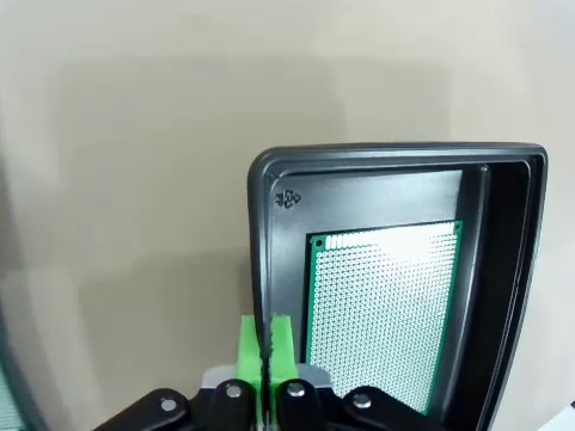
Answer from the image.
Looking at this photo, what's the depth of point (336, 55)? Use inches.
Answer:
About 8.5 in.
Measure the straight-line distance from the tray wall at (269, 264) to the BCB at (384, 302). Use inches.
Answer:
About 2.8 in.
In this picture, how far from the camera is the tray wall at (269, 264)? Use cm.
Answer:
About 12.5 cm.
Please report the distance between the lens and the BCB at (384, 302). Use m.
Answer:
About 0.174 m.
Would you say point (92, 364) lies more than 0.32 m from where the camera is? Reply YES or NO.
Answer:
NO.
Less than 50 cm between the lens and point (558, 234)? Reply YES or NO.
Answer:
YES.
